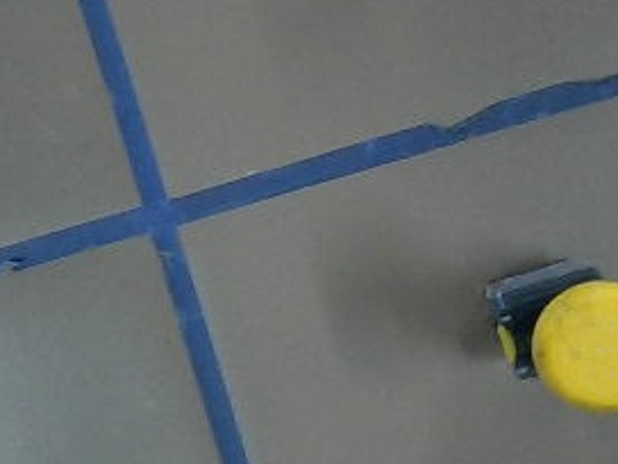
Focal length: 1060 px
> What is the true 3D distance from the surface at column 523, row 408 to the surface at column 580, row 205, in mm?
Approximately 76 mm
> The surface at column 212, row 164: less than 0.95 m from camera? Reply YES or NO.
YES
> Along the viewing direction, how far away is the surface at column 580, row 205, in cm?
Approximately 39 cm
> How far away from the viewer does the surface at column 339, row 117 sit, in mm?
Approximately 384 mm
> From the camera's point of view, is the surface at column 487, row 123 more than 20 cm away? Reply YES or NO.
YES
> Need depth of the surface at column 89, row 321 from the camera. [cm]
Approximately 39 cm
